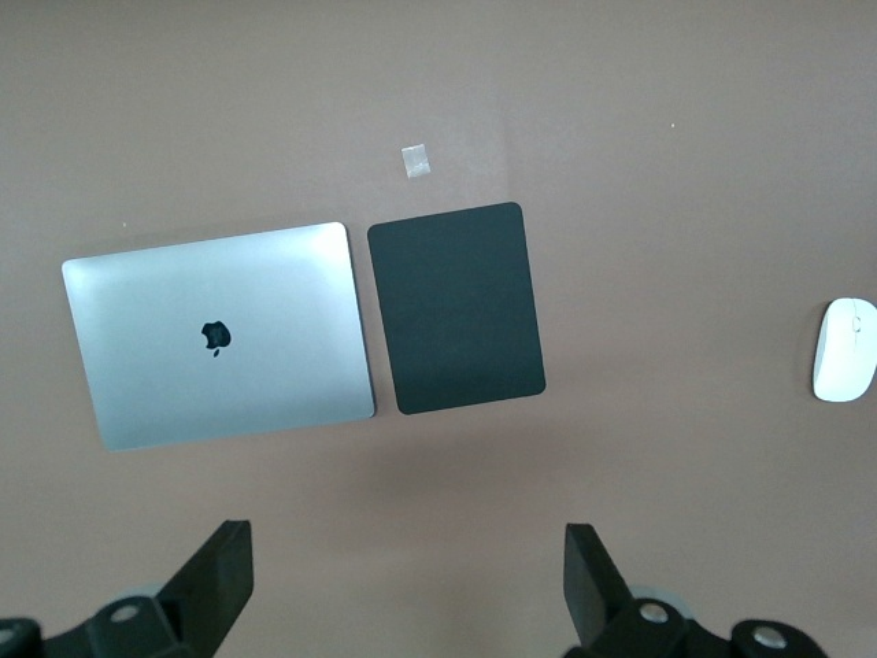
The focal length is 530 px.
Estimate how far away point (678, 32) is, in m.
0.528
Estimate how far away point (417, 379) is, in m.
0.582
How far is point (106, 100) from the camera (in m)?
0.540
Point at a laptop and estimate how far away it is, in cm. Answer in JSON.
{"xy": [226, 336], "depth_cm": 56.5}
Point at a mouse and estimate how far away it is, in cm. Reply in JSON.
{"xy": [844, 366], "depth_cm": 56.6}
